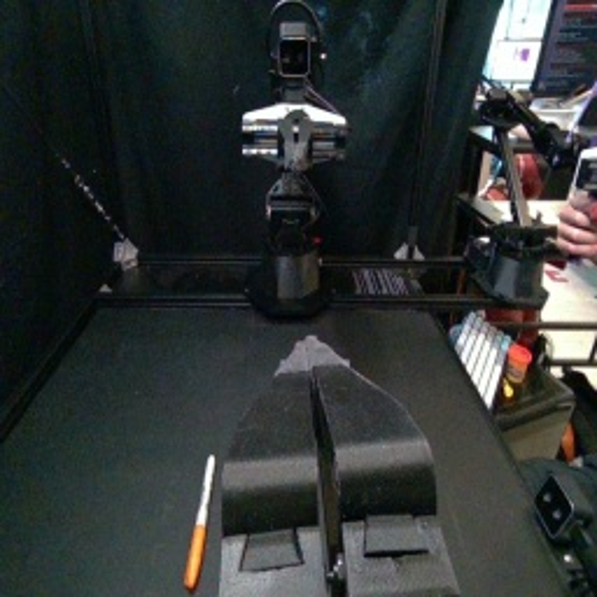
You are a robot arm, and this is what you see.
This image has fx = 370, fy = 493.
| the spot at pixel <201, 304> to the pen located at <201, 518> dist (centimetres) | 41.6 |
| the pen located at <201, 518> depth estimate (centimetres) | 44.1 |
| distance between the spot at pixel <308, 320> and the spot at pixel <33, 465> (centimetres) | 49.1 |
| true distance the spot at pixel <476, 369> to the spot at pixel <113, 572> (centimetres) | 66.7 |
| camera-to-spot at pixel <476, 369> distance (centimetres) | 73.2 |
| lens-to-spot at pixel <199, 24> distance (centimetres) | 88.8 |
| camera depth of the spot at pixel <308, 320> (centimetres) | 76.5 |
